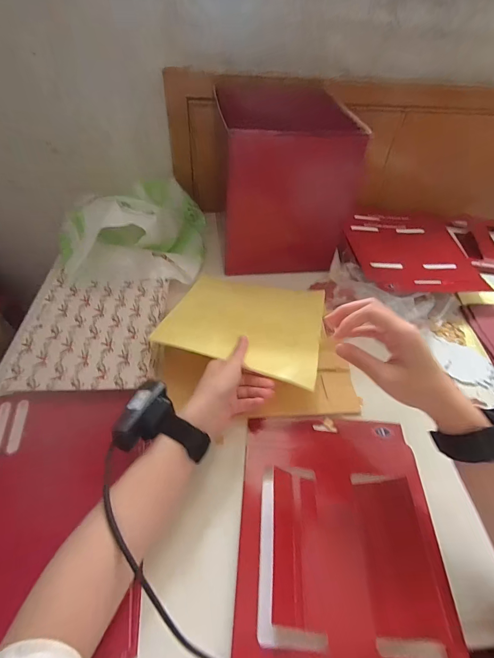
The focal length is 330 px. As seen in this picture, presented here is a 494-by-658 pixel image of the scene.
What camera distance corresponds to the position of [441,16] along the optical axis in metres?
0.590

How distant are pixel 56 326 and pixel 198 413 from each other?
27.0cm

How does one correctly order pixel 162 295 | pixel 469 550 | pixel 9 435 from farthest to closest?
pixel 162 295
pixel 9 435
pixel 469 550

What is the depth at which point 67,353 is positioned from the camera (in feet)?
1.440

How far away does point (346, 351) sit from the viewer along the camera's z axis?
31.1cm

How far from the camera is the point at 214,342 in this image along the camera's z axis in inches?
18.47

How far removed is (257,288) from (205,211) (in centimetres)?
28.6

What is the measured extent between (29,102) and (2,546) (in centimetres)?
69.7

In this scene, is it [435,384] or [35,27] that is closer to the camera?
[435,384]

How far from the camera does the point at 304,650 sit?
26.8cm

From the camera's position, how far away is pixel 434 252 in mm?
637

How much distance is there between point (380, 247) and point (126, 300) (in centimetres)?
47.6

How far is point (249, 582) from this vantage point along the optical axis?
0.296 metres

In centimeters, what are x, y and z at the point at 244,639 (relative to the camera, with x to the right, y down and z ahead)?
(-0.2, 25.4, 27.0)

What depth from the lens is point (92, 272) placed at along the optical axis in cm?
53.2

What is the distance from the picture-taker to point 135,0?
0.521 m

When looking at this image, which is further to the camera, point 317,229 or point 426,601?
point 317,229

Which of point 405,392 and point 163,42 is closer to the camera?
point 405,392

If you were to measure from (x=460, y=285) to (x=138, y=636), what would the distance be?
0.625 meters

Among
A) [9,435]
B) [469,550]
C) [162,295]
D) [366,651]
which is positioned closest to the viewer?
[366,651]

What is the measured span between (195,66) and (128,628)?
2.527 feet

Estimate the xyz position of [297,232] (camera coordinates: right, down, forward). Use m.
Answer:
(0.088, -0.168, 0.577)

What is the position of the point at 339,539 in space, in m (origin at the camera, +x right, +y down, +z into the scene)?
(0.090, 0.205, 0.323)
